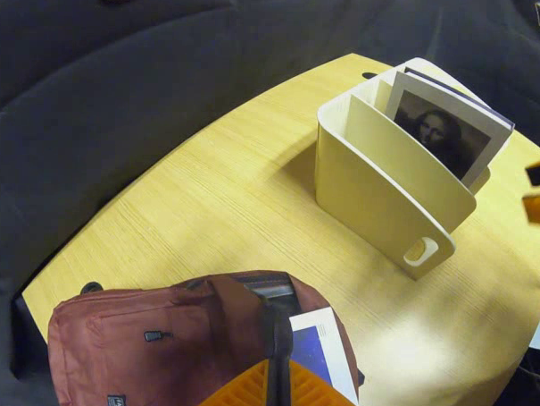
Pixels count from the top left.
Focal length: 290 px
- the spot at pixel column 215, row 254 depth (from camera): 464 mm
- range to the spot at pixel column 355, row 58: 837 mm
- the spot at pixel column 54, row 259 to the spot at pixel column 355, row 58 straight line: 1078 mm
